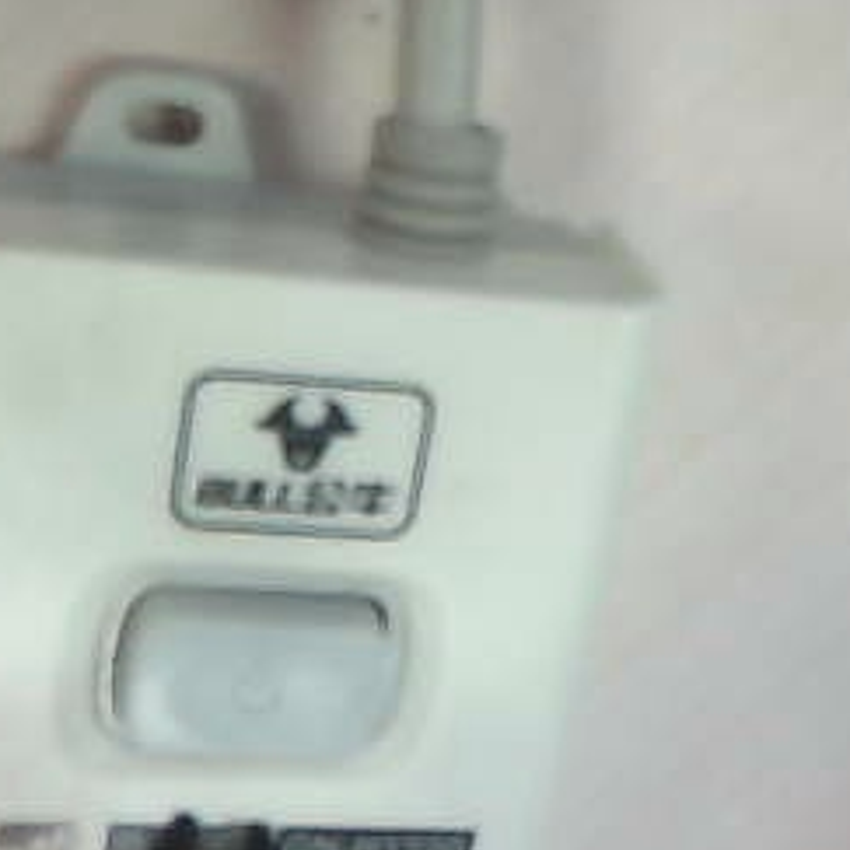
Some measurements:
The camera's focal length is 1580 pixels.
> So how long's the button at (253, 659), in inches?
0.9 in
